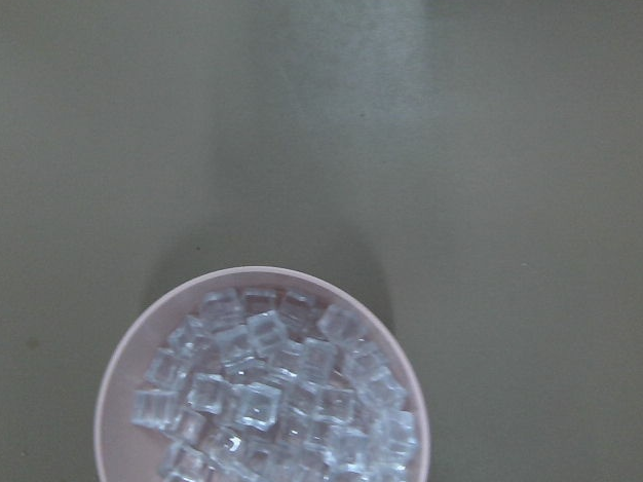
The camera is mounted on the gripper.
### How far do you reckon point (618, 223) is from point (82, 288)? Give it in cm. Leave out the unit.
43.1

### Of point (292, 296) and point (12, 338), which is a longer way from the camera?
point (12, 338)

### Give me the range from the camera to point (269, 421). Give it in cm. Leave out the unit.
33.4

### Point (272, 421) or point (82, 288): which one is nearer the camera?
point (272, 421)

